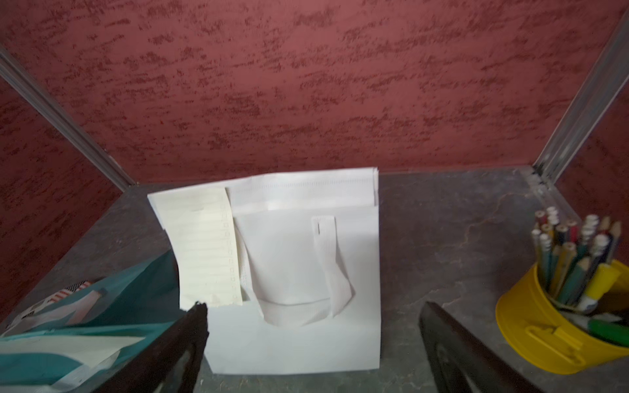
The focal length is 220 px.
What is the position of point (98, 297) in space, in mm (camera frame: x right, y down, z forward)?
(-298, 138, 309)

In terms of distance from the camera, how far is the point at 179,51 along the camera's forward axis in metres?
0.445

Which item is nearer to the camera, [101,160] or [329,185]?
[329,185]

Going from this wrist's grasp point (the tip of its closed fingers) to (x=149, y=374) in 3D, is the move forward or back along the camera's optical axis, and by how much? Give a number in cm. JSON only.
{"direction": "back", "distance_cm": 3.2}

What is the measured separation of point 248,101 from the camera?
49.6 cm

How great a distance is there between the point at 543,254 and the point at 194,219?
35.7 cm

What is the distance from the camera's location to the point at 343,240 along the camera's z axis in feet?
0.816

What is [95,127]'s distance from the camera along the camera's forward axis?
63.6 cm

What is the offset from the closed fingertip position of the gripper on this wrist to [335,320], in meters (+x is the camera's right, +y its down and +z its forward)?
(0.029, 0.092, 0.168)

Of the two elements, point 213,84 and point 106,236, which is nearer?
point 213,84

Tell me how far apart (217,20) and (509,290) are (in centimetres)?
61.3

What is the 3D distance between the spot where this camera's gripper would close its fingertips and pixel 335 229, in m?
0.155

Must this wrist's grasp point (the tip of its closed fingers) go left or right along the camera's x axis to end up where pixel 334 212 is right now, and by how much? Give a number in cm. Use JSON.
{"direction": "right", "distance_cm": 2.6}

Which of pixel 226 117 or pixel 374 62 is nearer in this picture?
pixel 374 62

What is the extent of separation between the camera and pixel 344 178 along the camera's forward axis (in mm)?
224

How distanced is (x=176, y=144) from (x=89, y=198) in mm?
346

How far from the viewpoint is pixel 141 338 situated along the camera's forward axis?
1.000ft

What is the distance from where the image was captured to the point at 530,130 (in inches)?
17.62

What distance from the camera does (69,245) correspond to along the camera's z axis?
0.641m

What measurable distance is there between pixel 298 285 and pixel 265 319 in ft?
0.196

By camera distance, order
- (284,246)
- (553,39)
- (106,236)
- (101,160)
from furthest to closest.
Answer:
(101,160)
(106,236)
(553,39)
(284,246)

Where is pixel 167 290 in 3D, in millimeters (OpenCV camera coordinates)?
(-268, 172, 412)

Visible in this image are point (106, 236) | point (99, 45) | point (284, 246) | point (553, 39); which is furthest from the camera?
point (106, 236)

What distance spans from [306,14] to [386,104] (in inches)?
8.41

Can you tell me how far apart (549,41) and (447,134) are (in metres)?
0.186

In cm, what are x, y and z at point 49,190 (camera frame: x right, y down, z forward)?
(-71.4, -0.5, 60.2)

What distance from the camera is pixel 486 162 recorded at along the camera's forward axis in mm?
511
